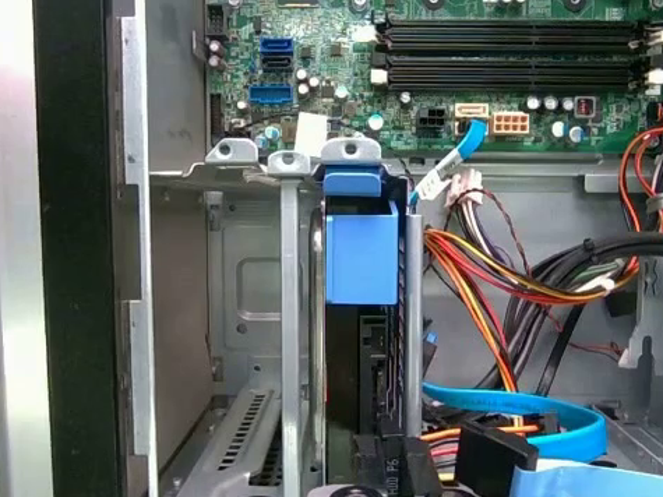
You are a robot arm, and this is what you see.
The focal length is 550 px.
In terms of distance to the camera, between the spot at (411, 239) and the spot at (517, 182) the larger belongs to the spot at (517, 182).
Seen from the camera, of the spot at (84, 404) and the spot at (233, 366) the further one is the spot at (233, 366).
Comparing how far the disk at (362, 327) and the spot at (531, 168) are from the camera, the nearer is the disk at (362, 327).
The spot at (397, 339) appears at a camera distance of 6.8 inches.
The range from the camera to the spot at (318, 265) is 6.7 inches.
